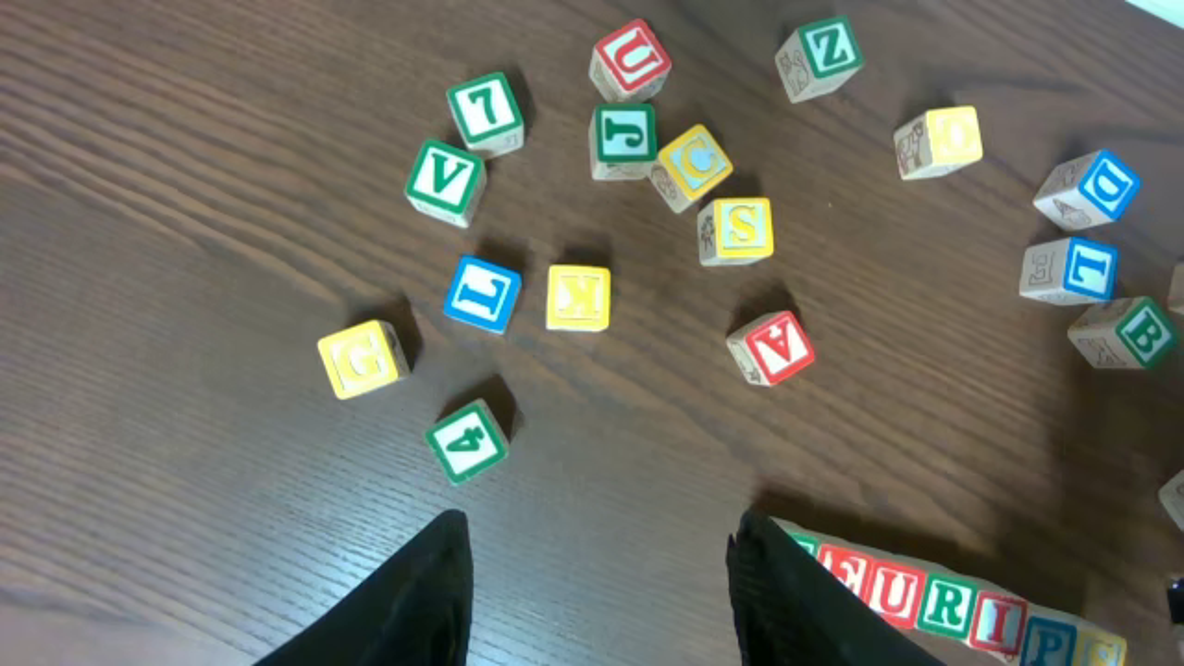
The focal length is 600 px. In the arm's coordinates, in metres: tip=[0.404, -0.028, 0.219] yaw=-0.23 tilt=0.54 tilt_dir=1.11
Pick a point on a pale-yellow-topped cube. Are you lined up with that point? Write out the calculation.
Pale-yellow-topped cube: at (578, 283)
Going straight down, the gripper lands at: (535, 425)
Gap right in the picture ≈ 0.018 m
Gap up in the picture ≈ 0.071 m
Picture right, in the arm's axes = (cos(yaw), sin(yaw)) = (cos(-0.23), sin(-0.23)) = (0.974, -0.228)
Picture up, in the arm's axes = (-sin(yaw), cos(yaw)) = (0.228, 0.974)
Move = gap right × picture right + gap up × picture up = 0.018 × (0.974, -0.228) + 0.071 × (0.228, 0.974) = (0.034, 0.065) m
Goal = tip + move = (0.404, -0.028) + (0.034, 0.065) = (0.438, 0.037) m
Distance to move = √(0.034² + 0.065²) = 0.073 m
Lined up (within 0.02 m)? 0.073 ≥ 0.02, so no
